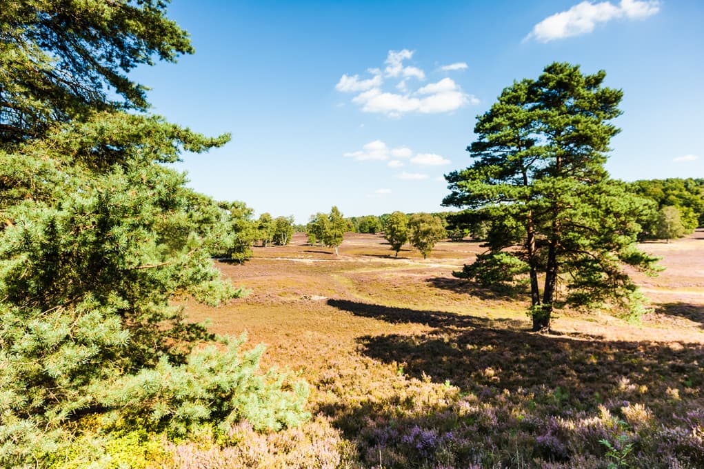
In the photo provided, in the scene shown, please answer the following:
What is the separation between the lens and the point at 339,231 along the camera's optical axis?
72688 millimetres

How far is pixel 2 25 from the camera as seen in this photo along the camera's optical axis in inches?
208

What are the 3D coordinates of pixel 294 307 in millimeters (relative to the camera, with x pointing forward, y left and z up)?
(25422, 5368, -6887)

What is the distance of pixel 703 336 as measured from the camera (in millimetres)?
15805

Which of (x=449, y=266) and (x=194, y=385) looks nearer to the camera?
(x=194, y=385)

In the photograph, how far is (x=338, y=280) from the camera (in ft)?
141

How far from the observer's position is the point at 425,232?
56594 mm

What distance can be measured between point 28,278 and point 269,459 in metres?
4.31

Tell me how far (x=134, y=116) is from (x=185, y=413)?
254 inches

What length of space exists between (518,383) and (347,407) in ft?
18.1

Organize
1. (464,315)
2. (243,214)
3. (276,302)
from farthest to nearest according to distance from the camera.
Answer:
(243,214) > (276,302) > (464,315)

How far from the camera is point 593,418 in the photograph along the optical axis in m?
4.72

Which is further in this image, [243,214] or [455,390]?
[243,214]

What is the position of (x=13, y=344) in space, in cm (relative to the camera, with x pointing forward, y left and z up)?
(344, 429, -139)

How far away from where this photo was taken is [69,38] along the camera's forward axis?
21.4 feet

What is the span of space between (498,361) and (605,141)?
443 inches

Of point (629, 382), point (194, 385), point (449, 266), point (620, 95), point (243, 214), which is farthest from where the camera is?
point (243, 214)

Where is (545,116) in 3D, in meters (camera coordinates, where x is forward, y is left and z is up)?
(12.91, -9.23, 5.63)

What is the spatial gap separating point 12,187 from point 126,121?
2369mm

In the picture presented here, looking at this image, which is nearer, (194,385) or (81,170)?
(194,385)

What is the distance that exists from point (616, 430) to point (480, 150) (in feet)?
43.9

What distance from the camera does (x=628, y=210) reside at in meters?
11.2

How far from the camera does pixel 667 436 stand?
11.9ft
